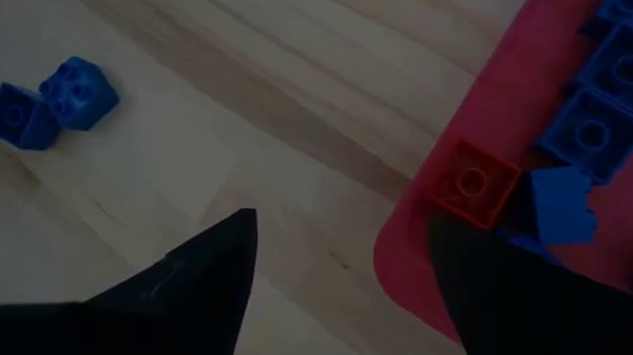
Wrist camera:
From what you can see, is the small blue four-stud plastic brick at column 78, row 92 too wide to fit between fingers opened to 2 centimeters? yes
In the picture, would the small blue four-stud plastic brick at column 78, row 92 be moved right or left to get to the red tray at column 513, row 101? right
